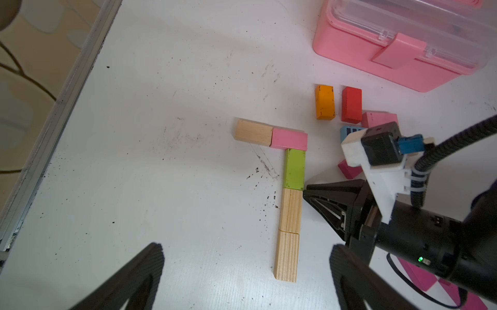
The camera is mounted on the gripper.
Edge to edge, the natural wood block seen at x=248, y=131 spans 3.2 centimeters.
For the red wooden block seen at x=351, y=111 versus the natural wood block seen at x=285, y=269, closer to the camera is the natural wood block.
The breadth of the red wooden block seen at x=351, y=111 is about 3.5 centimeters.
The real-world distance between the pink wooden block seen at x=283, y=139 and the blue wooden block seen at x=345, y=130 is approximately 11.1 centimeters.
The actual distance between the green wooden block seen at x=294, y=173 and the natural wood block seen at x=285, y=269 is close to 12.7 centimeters.
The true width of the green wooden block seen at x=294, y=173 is 3.1 centimeters.
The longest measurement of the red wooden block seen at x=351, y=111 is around 6.3 centimeters.
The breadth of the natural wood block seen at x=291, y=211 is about 3.1 centimeters.
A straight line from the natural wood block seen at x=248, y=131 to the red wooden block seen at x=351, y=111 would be 18.7 centimeters long.
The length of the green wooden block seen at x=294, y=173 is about 5.9 centimeters.
